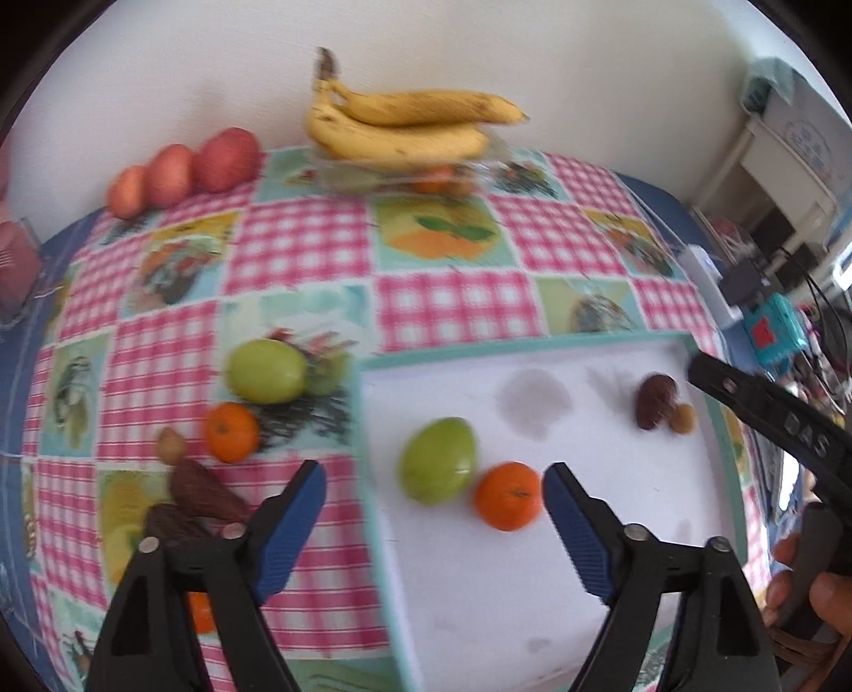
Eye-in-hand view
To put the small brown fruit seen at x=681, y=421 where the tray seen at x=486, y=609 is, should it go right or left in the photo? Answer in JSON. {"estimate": "left"}
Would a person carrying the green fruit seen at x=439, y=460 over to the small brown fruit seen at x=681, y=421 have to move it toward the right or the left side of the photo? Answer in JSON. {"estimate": "right"}
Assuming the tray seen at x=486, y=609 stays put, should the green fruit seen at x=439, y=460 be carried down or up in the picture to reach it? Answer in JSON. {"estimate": "down"}
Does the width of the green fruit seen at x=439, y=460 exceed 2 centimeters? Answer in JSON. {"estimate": true}
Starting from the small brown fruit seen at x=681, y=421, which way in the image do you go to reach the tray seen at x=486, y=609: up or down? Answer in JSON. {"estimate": "down"}
